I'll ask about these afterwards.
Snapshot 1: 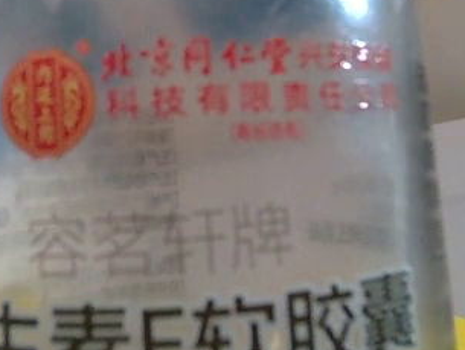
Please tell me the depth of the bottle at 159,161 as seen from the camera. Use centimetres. 5.0
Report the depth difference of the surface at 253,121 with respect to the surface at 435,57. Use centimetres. -62.7
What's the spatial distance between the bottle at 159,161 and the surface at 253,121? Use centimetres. 0.9
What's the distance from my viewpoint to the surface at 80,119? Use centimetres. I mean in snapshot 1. 4.9
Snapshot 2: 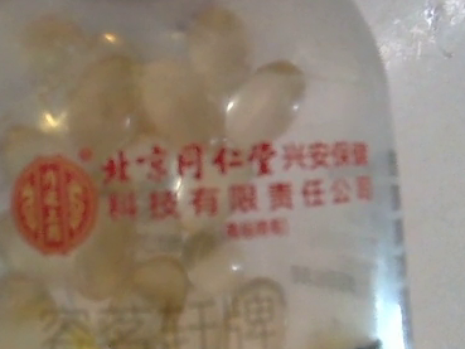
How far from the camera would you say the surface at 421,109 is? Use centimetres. 13.0
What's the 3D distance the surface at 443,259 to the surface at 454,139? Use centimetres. 4.1
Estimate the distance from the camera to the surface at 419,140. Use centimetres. 13.4
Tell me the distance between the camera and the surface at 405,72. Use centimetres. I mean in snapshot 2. 12.4
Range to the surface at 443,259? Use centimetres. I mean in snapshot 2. 15.7
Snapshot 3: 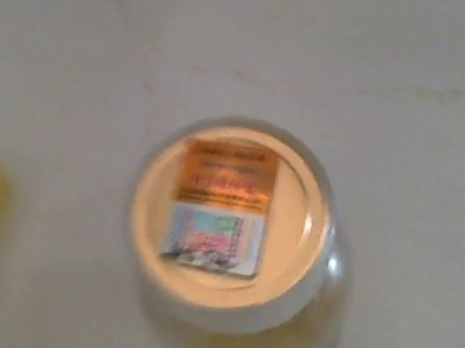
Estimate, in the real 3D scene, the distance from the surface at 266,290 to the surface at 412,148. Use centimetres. 12.7
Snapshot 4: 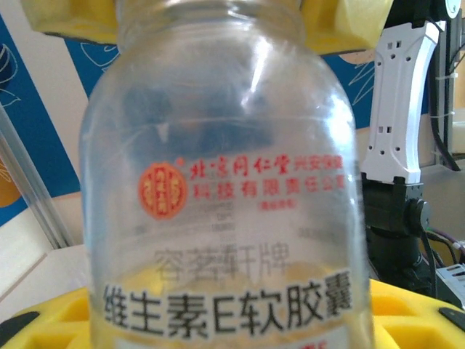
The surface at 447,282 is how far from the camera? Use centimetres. 37.9
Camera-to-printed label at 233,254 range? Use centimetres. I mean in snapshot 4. 4.9
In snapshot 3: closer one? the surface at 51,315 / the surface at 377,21 surface at 51,315
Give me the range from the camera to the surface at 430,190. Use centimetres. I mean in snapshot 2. 14.3
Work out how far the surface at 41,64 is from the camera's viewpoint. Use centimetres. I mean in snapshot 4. 65.8
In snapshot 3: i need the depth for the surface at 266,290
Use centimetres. 11.4
